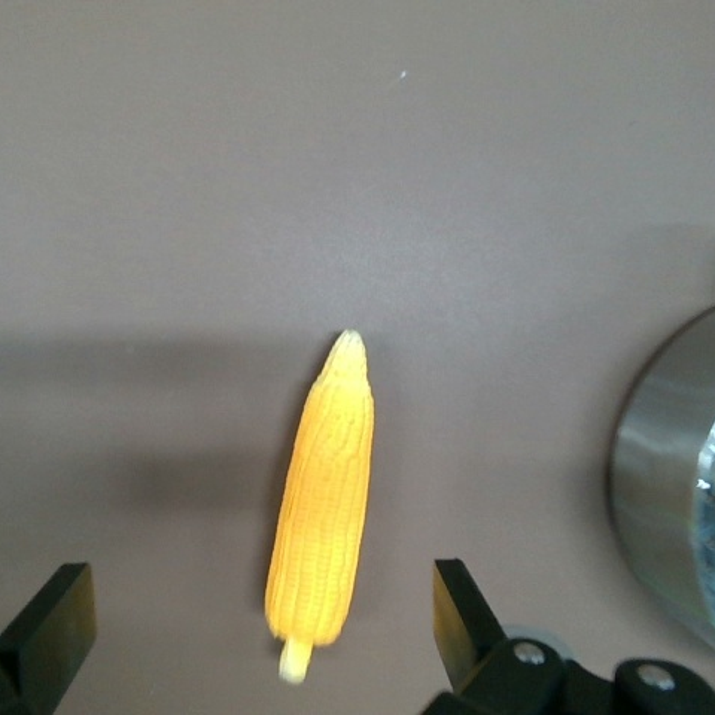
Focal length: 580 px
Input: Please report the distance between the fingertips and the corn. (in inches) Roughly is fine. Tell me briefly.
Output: The gap between the jaw tips and the corn is about 5 inches.
